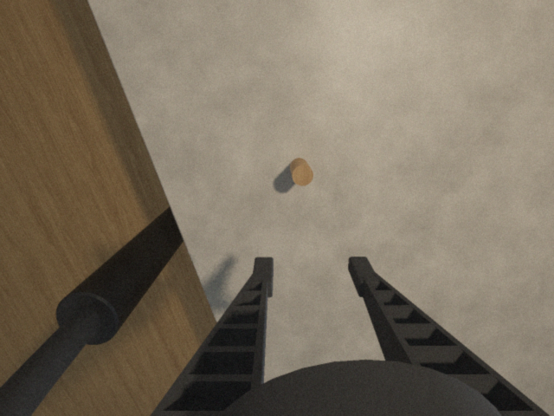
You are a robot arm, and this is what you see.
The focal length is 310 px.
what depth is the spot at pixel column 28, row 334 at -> 48.2 in
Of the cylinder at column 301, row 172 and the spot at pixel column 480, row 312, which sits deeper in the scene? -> the spot at pixel column 480, row 312
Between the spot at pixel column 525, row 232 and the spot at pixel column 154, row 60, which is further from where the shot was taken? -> the spot at pixel column 525, row 232
